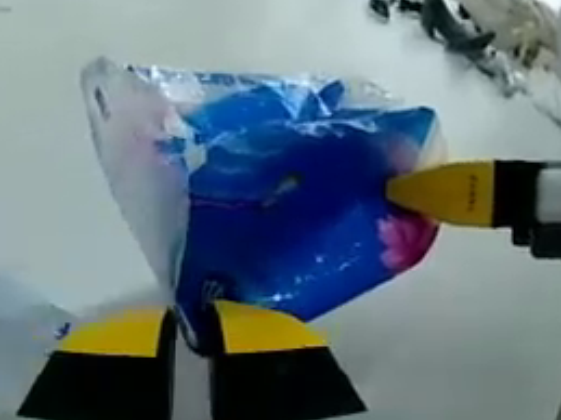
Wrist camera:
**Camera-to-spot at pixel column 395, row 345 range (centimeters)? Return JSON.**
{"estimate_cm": 28.1}

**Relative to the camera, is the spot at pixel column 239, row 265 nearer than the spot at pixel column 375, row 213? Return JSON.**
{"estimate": true}

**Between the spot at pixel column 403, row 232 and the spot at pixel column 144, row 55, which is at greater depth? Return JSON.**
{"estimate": "spot at pixel column 144, row 55"}

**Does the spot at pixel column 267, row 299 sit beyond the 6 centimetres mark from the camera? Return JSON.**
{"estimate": true}

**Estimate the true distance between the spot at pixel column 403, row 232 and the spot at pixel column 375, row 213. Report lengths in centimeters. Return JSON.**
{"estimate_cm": 1.8}

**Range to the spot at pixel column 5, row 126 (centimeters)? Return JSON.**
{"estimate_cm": 25.7}

